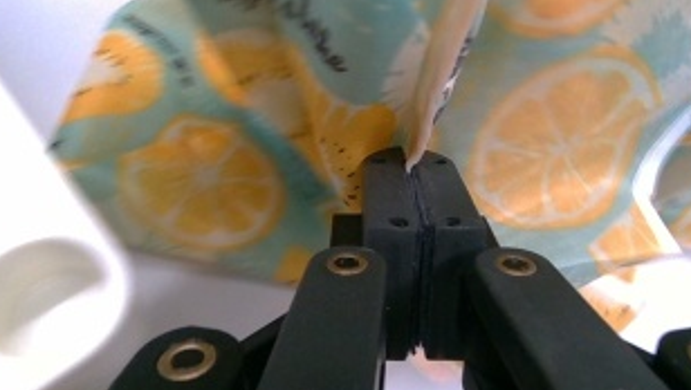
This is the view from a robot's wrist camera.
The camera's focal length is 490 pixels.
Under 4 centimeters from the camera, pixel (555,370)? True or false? false
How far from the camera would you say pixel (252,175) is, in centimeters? 15.3 centimeters
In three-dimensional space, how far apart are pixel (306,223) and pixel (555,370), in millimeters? 106 millimeters
